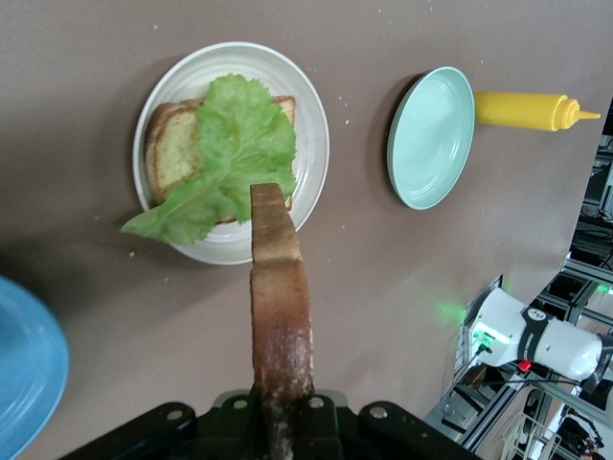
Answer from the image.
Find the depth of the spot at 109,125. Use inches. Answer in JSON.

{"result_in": 11.1}

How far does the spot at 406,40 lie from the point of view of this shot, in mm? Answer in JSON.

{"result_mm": 463}

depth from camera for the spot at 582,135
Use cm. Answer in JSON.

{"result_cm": 106.8}

